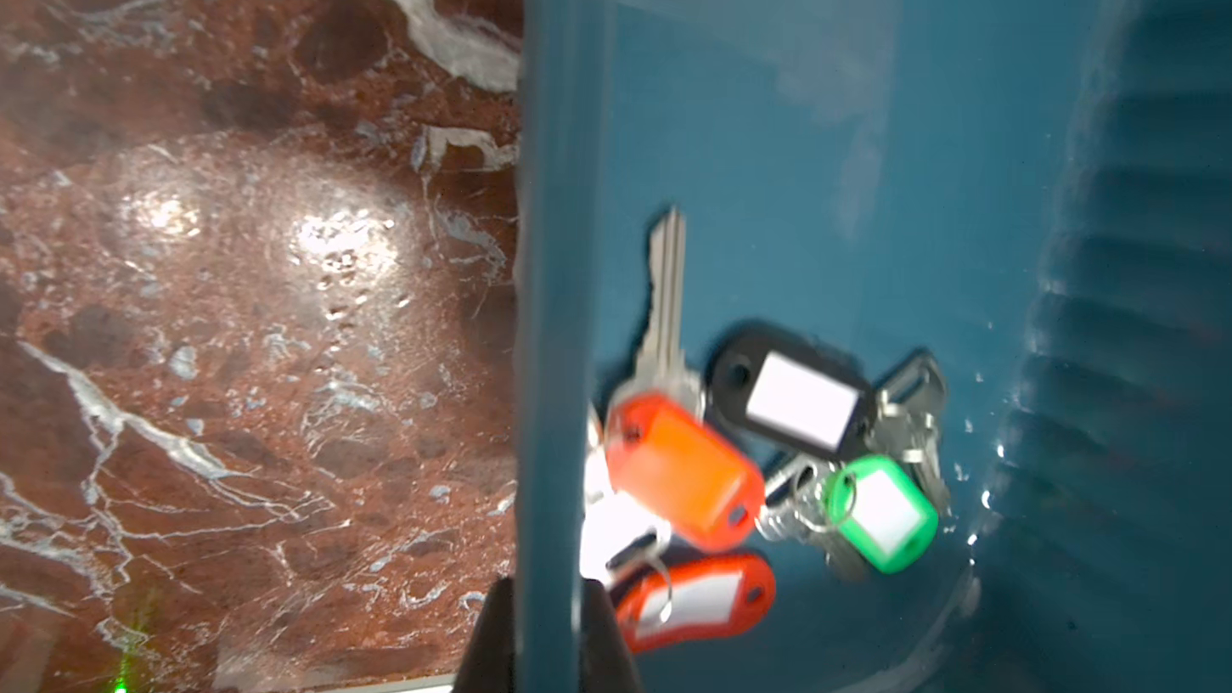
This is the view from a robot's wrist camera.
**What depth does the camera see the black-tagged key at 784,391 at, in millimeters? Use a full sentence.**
The distance from the camera to the black-tagged key at 784,391 is 135 mm.

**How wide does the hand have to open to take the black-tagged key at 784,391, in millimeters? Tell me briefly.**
For the black-tagged key at 784,391, the width is 24 mm.

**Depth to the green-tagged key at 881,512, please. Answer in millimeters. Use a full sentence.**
In camera coordinates, the green-tagged key at 881,512 has a depth of 155 mm.

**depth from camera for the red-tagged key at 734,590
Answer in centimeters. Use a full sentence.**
The distance between the lens and the red-tagged key at 734,590 is 15 cm.

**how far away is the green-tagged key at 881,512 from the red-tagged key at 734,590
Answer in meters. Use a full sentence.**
Measured point to point, the red-tagged key at 734,590 and the green-tagged key at 881,512 are 0.04 m apart.

